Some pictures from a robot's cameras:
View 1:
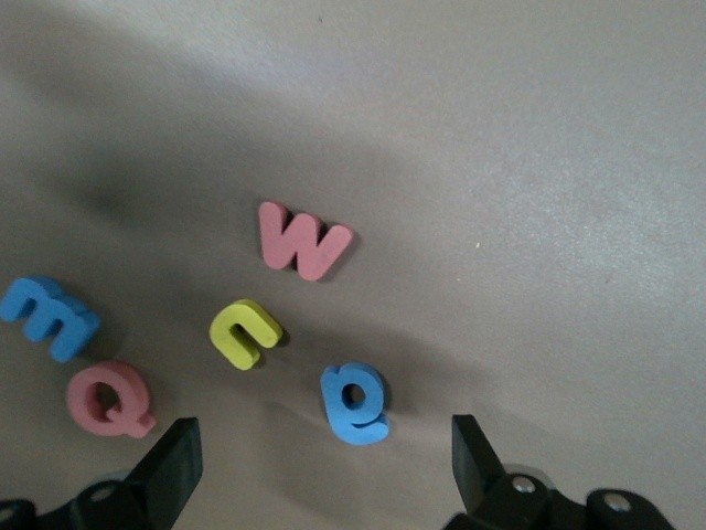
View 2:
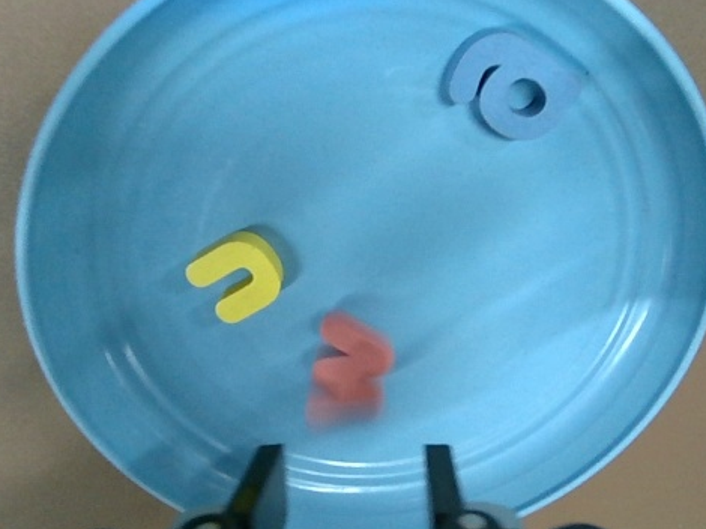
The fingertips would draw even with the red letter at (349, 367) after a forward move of 33 millimeters.
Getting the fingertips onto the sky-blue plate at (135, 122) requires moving 55 millimeters left, 96 millimeters up and 5 millimeters back.
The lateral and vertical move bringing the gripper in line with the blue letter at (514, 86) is 44 millimeters right and 107 millimeters up.
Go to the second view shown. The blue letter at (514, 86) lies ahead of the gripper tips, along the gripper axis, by 7 millimeters.
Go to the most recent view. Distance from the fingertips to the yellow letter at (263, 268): 64 millimeters.
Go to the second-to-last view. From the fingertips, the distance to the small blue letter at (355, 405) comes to 16 millimeters.
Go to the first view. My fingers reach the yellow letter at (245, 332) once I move 35 millimeters left, 30 millimeters up and 18 millimeters forward.
